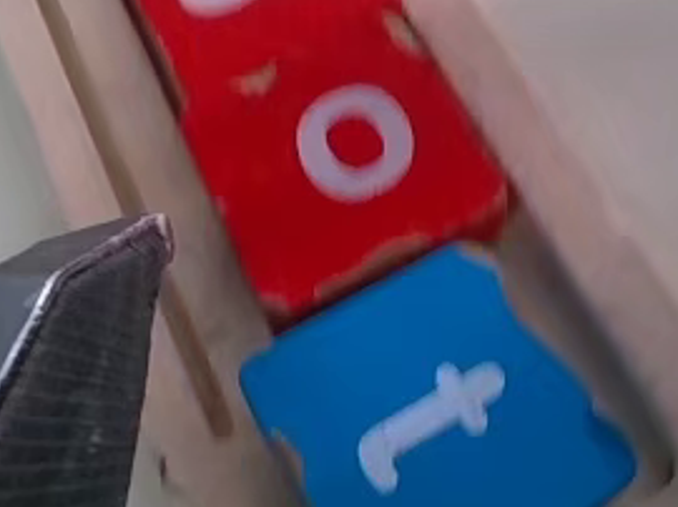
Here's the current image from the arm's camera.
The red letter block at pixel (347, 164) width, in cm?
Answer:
Just about 3.1 centimetres.
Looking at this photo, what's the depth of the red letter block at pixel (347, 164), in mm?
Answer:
Maybe 116 millimetres.
